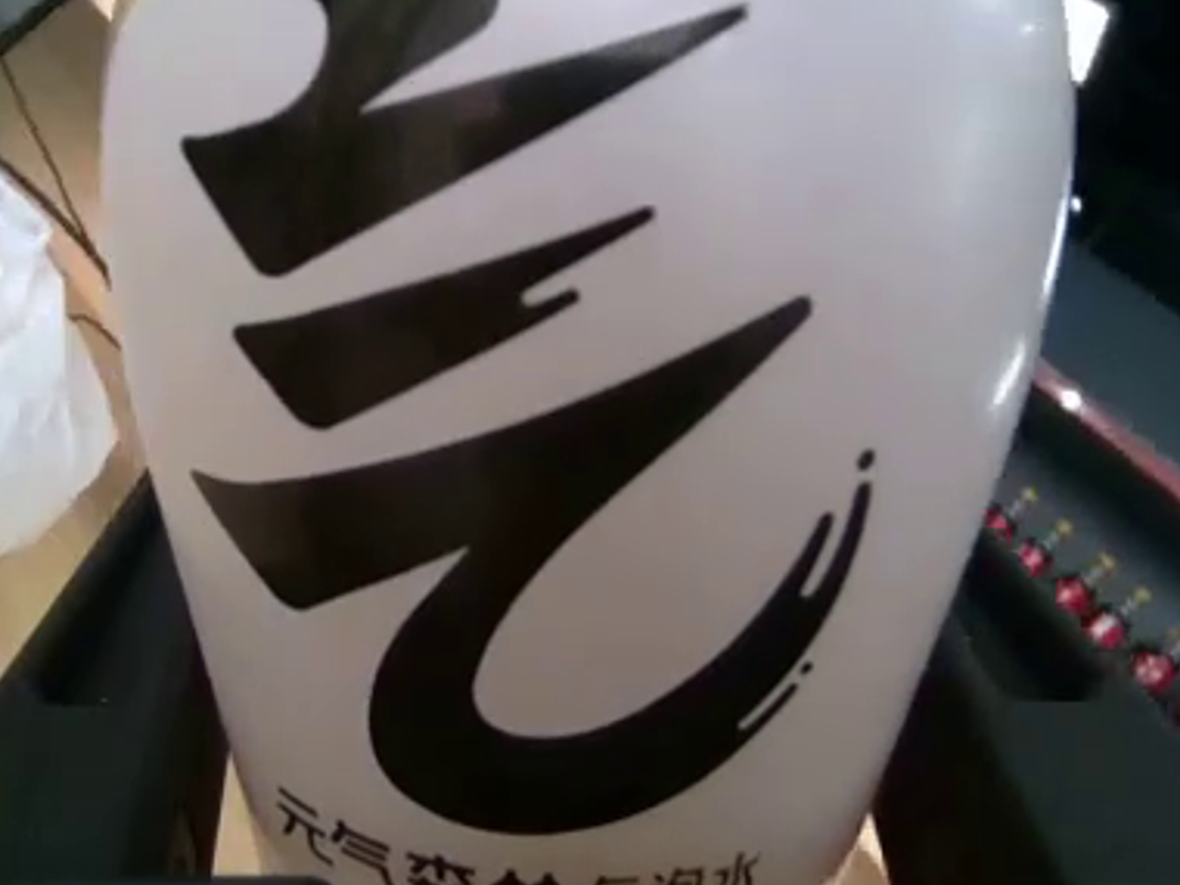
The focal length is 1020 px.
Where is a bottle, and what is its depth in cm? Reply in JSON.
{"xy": [560, 181], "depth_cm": 5.6}
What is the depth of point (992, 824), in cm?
7.3
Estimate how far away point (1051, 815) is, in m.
0.068
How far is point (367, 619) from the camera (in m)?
0.069
